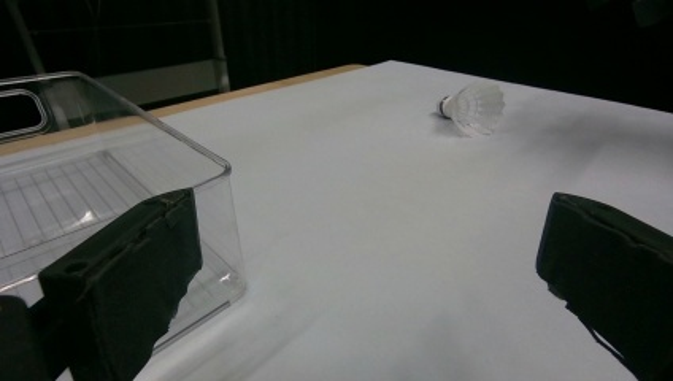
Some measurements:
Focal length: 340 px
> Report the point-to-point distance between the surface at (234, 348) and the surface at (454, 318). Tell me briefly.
Looks like 11.3 cm.
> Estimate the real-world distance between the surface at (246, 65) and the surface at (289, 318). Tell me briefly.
Approximately 166.6 cm.
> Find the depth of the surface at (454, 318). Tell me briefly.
Roughly 18.1 cm.
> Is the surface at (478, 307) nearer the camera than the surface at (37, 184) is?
Yep.
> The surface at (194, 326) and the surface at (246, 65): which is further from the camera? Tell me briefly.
The surface at (246, 65) is the farther one.
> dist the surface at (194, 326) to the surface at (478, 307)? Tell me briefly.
15.1 cm or so.
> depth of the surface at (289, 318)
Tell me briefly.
17.8 cm from the camera.
